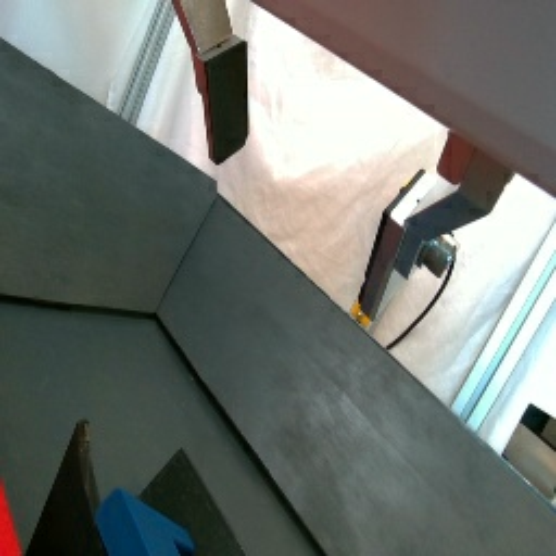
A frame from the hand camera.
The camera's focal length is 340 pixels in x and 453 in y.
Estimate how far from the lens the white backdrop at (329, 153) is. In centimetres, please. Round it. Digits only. 62
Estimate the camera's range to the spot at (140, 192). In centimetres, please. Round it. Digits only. 48
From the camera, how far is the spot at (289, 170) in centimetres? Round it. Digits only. 65
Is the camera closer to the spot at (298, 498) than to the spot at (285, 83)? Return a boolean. true
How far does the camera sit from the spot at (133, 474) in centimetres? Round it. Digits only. 28
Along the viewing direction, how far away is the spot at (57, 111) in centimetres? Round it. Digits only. 39
